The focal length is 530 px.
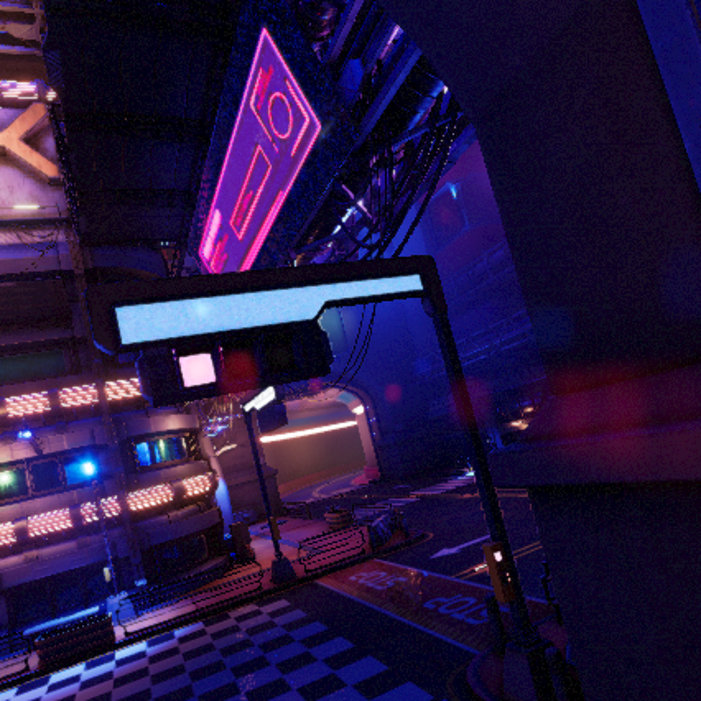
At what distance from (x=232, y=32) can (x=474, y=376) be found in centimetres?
3561

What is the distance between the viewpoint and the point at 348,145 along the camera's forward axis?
11.9m

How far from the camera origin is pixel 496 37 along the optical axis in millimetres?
6573

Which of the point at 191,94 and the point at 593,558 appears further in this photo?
the point at 191,94

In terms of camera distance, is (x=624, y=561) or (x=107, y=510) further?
(x=107, y=510)

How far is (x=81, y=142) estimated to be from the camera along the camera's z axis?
1703 centimetres

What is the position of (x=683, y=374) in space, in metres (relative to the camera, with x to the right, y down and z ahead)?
(3.23, 0.25, 5.10)

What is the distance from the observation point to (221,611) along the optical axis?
18.1 meters

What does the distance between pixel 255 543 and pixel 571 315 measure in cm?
2882

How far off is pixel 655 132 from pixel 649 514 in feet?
12.2

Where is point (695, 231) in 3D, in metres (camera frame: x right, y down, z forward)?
(3.18, -1.08, 4.96)

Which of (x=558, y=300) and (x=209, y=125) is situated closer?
(x=558, y=300)

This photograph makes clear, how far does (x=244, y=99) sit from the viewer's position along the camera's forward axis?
47.5 ft

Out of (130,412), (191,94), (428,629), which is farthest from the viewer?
(130,412)

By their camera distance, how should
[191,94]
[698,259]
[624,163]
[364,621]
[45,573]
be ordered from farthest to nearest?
[45,573] > [191,94] > [364,621] > [624,163] > [698,259]

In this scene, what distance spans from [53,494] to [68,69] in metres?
15.3

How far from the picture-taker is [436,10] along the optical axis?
6936mm

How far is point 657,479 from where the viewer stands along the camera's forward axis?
15.7 ft

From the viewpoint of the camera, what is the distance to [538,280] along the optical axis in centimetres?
673

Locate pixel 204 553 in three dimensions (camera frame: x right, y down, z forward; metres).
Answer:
(-6.85, 9.64, 24.10)

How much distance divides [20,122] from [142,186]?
686cm

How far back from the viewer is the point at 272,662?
12318 millimetres

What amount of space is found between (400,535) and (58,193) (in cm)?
2084
